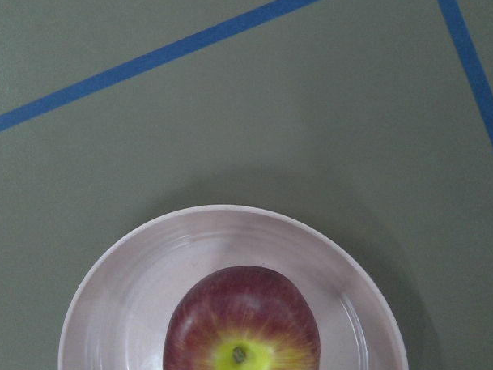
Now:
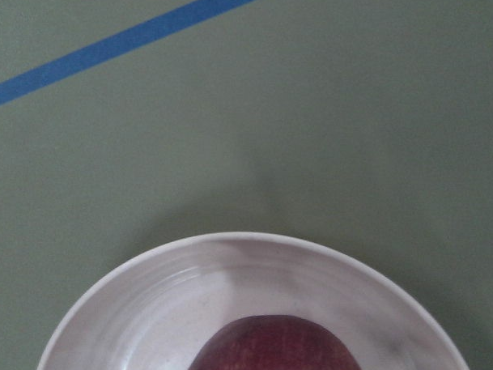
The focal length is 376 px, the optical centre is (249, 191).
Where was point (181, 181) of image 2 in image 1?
[176, 172]
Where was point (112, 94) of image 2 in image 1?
[123, 107]
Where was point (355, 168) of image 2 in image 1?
[307, 160]
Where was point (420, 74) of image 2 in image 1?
[352, 89]
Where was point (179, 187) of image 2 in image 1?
[174, 176]
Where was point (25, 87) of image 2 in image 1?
[56, 102]
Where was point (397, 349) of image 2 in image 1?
[339, 294]
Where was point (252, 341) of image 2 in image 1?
[226, 276]
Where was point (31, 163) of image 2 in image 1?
[60, 160]
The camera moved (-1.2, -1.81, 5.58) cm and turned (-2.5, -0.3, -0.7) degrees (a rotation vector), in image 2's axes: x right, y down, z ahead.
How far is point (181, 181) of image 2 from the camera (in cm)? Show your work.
Same point in image 1: (176, 172)
Lens distortion: small
Corrected for the turn = (176, 172) rotated by (2.5, 0.3, 0.7) degrees = (178, 155)
Disparity in y = 155 - 181 = -26 px
Pixels from centre = 155 - 191 = -36 px
Depth = (focal length * move down - pixels from centre * move ahead) / disparity = (376 * (-1.81) - (-36) * 5.58) / (-26) = (-680.56 - (-200.88)) / (-26) = -479.68 / (-26) = 18.4 cm
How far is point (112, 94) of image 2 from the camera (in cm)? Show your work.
Same point in image 1: (123, 107)
Lens distortion: small
Corrected for the turn = (123, 107) rotated by (2.5, 0.3, 0.7) degrees = (125, 88)
Disparity in x = 125 - 112 = 13 px
Pixels from centre = 125 - 249 = -124 px
Depth = (focal length * move right - pixels from centre * move ahead) / disparity = (376 * (-1.2) - (-124) * 5.58) / 13 = (-451.2 - (-691.92)) / 13 = 240.72 / 13 = 18.5 cm
